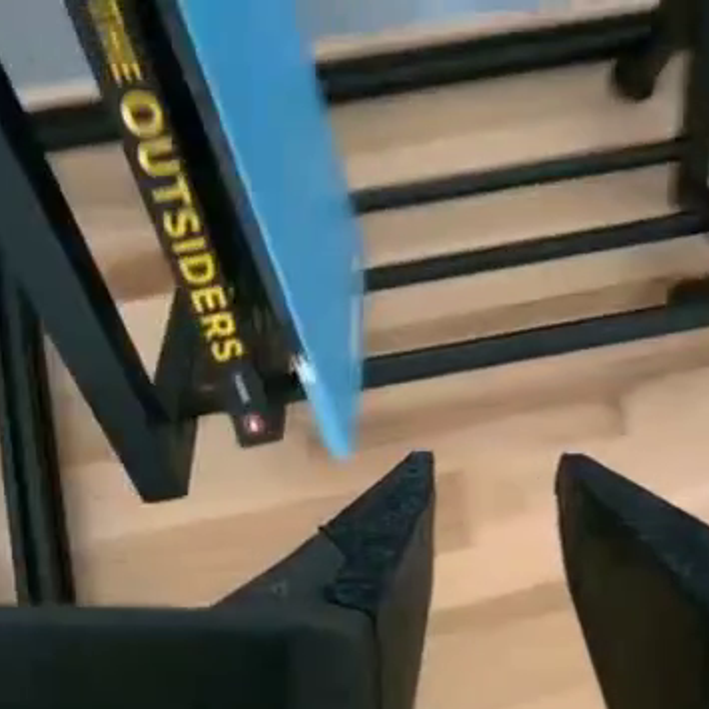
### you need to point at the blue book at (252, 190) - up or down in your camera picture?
up

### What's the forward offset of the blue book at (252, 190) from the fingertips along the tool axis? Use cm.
9.0

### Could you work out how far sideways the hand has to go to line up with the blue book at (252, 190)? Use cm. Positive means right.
-5.7

